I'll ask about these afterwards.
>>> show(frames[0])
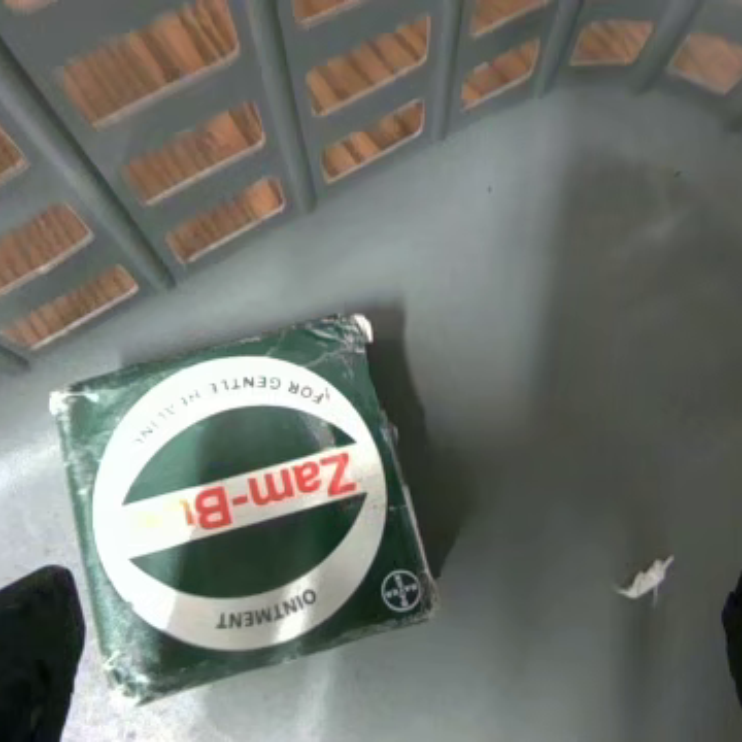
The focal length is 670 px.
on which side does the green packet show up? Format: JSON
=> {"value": "left"}
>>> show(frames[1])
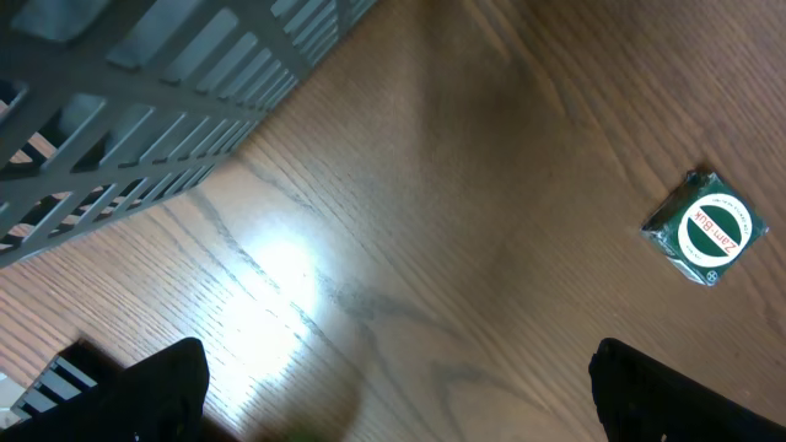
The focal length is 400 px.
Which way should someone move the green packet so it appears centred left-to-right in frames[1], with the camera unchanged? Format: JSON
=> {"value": "left"}
